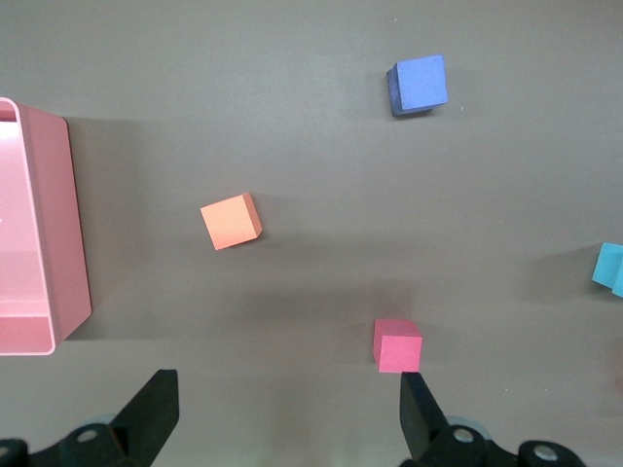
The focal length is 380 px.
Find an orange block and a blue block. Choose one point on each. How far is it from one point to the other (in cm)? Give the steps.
Orange block: pixel (232, 221), depth ≈ 49.9 cm
Blue block: pixel (416, 82), depth ≈ 46.7 cm
Gap in the image plane ≈ 29.1 cm
Depth gap = 49.9 - 46.7 = 3.2 cm
Total distance = sqrt(gap in the image plane^2 + depth gap^2) = sqrt(29.1^2 + 3.2^2) = 29.3 cm
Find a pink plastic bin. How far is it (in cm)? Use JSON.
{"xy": [33, 287], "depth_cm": 57.4}
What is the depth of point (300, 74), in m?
0.519
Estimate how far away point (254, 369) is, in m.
0.609
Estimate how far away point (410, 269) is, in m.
0.579
